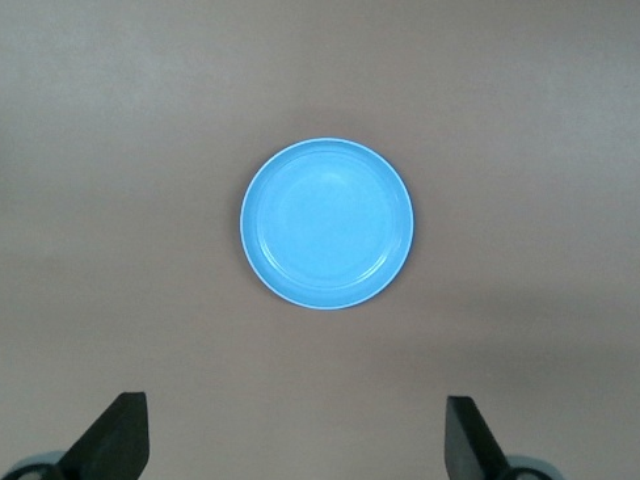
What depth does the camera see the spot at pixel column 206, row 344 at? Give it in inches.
approximately 24.8 inches

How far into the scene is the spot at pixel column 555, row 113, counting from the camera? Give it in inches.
approximately 23.0 inches

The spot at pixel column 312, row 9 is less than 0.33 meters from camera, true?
no

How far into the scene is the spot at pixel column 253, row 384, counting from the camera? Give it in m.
approximately 0.637 meters

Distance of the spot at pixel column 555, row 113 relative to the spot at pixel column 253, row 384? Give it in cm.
approximately 49.1 centimeters

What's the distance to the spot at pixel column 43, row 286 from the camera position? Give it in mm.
approximately 623 millimeters

